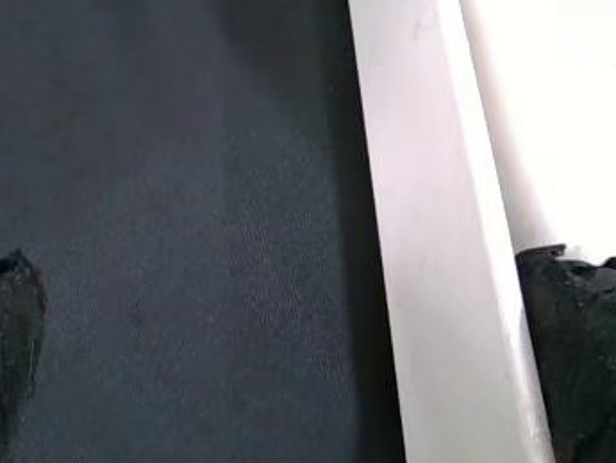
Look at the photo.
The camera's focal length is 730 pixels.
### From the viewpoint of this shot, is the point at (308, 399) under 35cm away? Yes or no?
yes

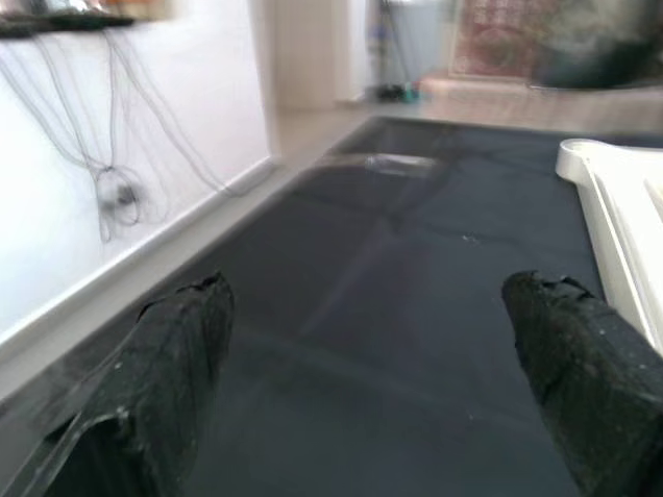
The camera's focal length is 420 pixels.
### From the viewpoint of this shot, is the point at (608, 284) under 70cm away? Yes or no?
yes

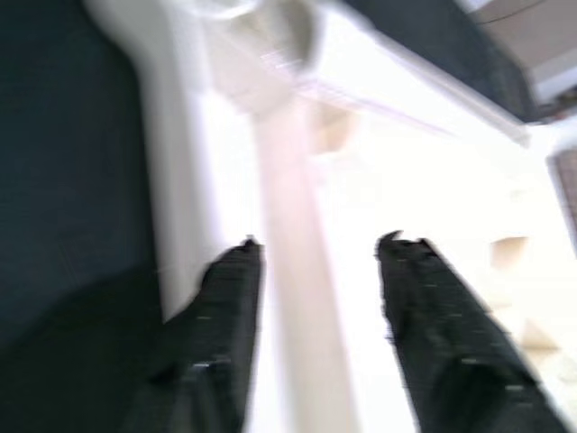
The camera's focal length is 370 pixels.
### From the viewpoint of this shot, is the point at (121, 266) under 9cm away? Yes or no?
no

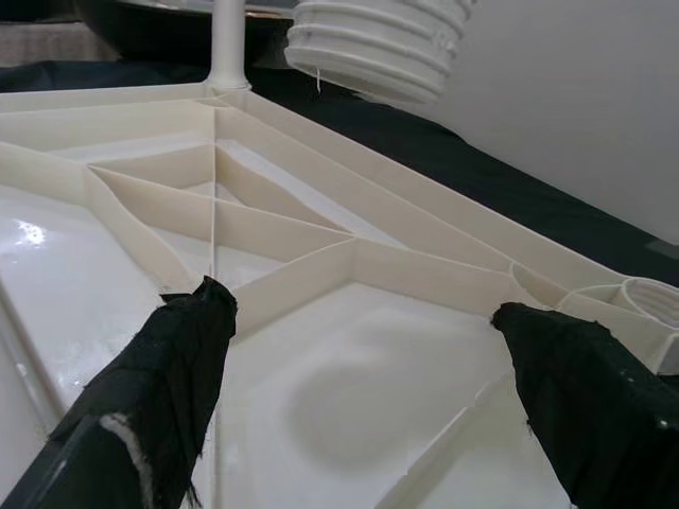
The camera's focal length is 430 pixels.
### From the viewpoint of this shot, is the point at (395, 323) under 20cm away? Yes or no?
no

